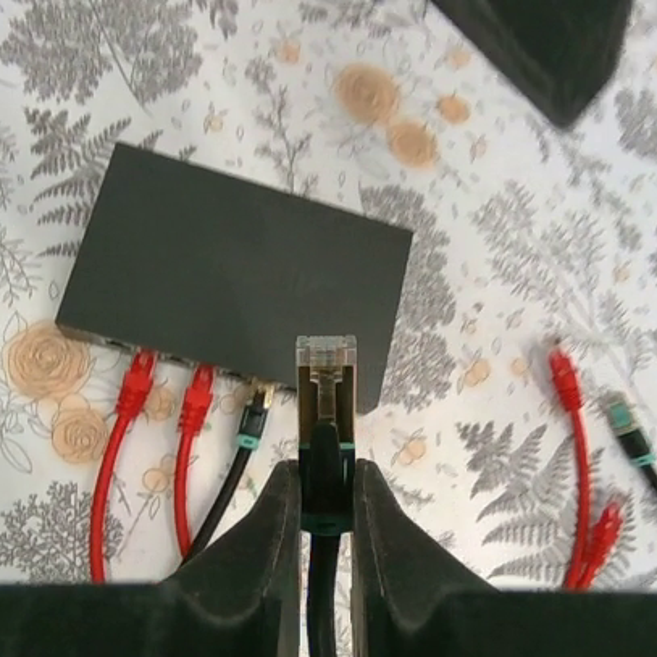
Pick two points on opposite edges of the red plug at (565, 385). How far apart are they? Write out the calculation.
Real span ≈ 3.7 cm
Opposite edges: (556, 346), (572, 410)
Span in the image = √((572 - 556)² + (410 - 346)²) = 66 px
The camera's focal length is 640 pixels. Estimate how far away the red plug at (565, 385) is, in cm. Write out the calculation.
Depth = focal length × real span / span in the image = 640 × 3.7 / 66 = 35.9 cm
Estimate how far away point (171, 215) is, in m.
0.313
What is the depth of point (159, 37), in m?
0.357
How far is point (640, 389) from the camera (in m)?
0.377
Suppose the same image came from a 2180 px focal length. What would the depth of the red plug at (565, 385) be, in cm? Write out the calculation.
Depth = focal length × real span / span in the image = 2180 × 3.7 / 66 = 122.2 cm
